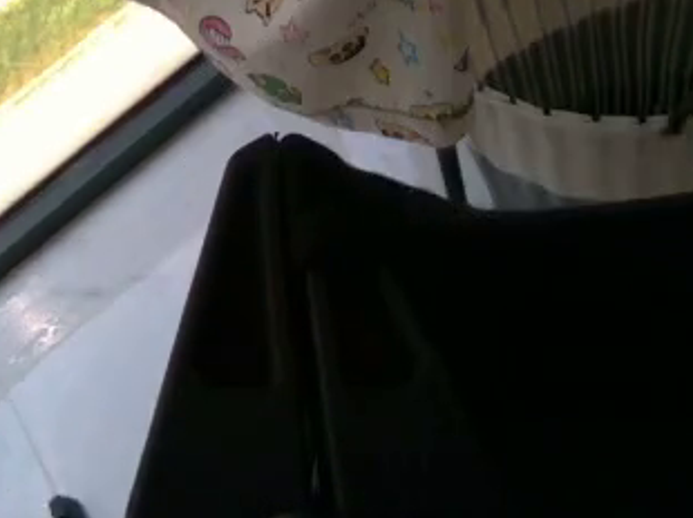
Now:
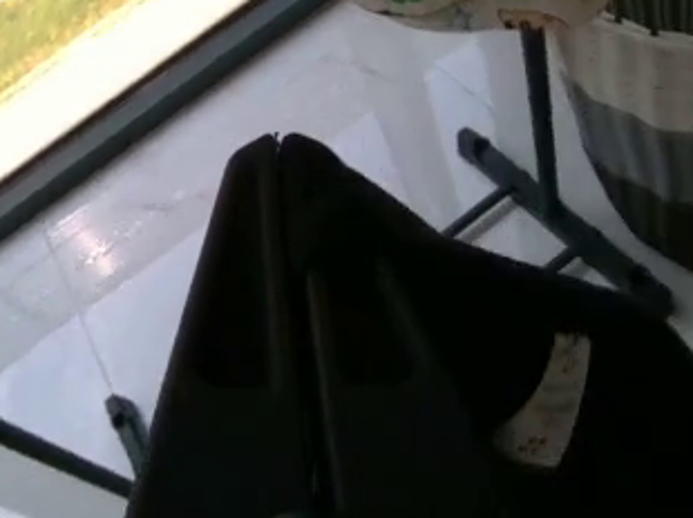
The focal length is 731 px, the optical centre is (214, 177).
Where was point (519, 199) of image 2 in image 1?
hidden
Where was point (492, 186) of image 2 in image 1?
hidden
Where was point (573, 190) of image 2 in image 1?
hidden
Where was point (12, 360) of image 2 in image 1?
out of view
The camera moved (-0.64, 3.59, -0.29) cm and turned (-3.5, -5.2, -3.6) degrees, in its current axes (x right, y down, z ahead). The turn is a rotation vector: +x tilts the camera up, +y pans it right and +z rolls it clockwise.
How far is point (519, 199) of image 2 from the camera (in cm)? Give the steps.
Match in image 1: hidden, so can't triangulate
Depth by eye: about 84.3 cm
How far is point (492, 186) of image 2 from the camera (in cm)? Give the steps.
Match in image 1: hidden, so can't triangulate
Depth by eye: about 87.9 cm
